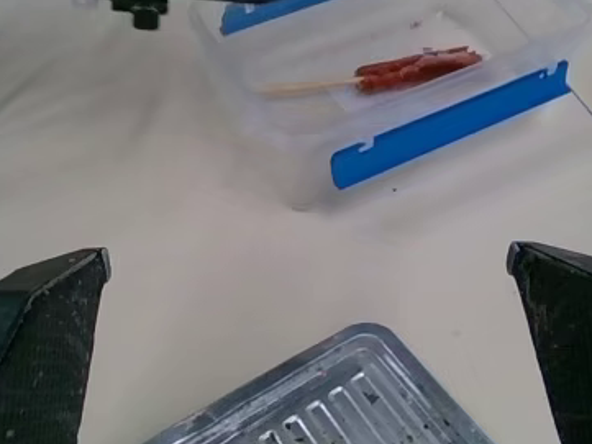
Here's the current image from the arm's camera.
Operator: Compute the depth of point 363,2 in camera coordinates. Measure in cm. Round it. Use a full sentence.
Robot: From where the picture was taken, point 363,2 is about 44 centimetres away.
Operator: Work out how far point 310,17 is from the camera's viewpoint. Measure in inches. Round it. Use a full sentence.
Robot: In camera coordinates, point 310,17 has a depth of 17 inches.
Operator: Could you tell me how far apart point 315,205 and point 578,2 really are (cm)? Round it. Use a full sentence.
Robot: The straight-line distance between point 315,205 and point 578,2 is 19 centimetres.
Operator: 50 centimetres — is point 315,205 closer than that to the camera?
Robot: yes
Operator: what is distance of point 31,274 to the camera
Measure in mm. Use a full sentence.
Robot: The range from the camera to point 31,274 is 83 millimetres.
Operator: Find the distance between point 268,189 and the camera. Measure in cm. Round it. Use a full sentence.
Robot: In this image, the depth of point 268,189 is roughly 37 centimetres.
